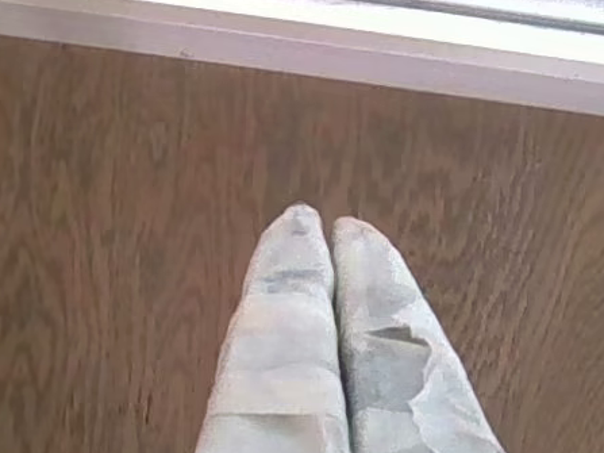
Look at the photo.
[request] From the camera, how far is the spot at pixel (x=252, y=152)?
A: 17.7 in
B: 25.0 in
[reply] B
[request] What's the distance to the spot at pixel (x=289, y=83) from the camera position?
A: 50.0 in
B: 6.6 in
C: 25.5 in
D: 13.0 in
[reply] C
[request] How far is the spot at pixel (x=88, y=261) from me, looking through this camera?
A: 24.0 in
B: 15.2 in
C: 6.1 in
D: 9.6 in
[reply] A
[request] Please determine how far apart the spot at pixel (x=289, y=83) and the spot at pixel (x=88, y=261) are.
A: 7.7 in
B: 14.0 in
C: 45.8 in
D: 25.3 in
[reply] A
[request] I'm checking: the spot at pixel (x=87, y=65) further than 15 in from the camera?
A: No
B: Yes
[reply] B
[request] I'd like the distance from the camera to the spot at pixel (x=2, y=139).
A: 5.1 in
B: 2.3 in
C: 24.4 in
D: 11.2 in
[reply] C
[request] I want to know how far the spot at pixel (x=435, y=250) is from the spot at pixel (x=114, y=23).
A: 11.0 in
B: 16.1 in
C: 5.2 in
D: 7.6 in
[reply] A
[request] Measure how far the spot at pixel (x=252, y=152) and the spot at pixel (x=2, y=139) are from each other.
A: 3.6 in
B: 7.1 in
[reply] B
